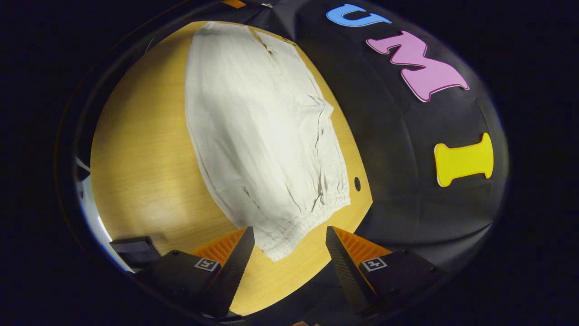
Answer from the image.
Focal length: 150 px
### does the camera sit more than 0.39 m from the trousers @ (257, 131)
no

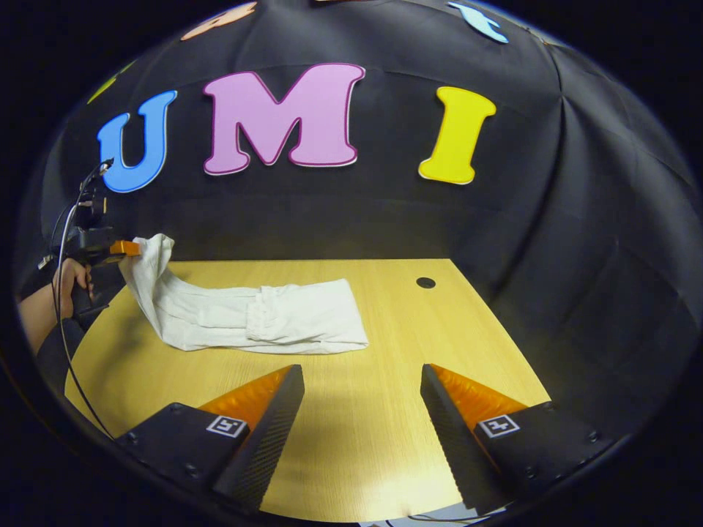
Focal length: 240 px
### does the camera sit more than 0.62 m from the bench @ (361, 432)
no

